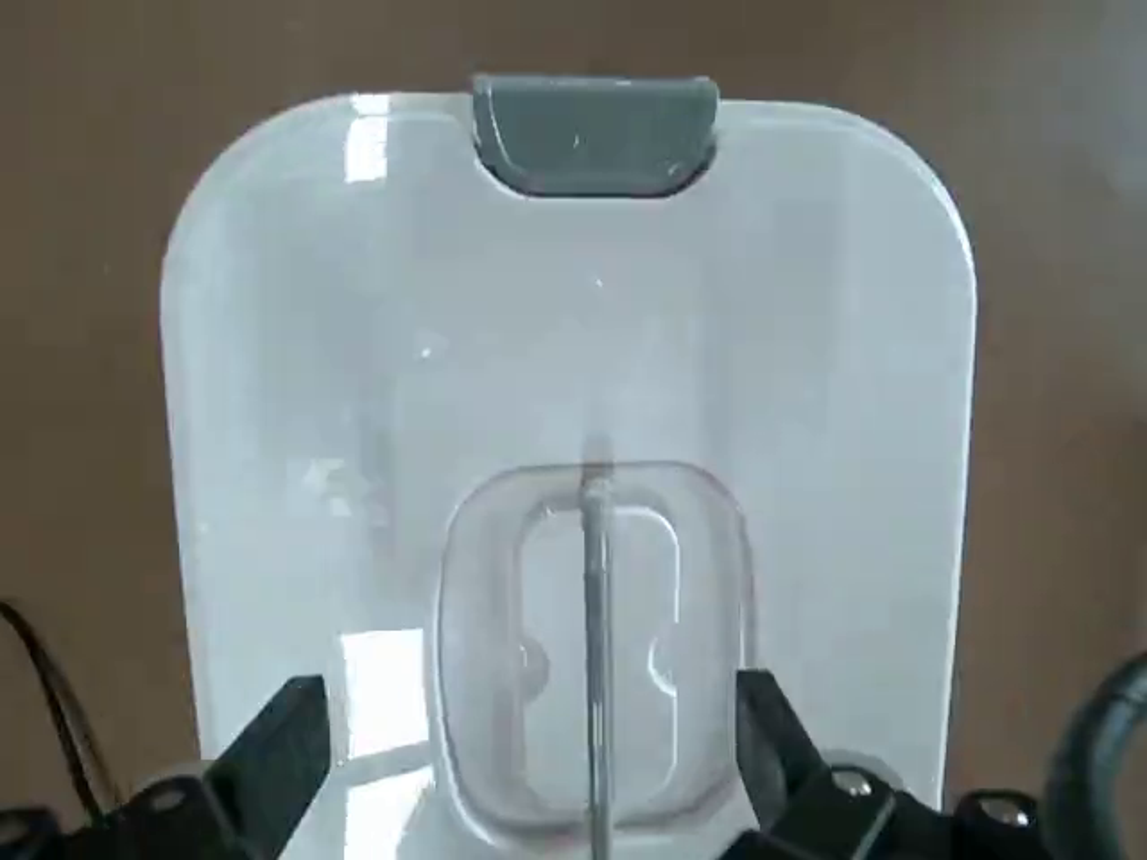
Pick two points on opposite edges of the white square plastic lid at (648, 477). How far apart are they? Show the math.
Actual span ≈ 23.0 cm
Endpoints: (176, 477), (965, 477)
Span in pixels = 965 − 176 = 789 px
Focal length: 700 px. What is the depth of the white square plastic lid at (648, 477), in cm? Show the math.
Depth = focal length × actual span ÷ span in pixels = 700 × 23.0 ÷ 789 = 20.4 cm
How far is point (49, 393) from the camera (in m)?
0.32
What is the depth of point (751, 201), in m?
0.19
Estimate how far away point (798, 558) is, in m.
0.21
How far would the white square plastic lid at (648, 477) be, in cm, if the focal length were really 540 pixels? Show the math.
Depth = focal length × actual span ÷ span in pixels = 540 × 23.0 ÷ 789 = 15.7 cm
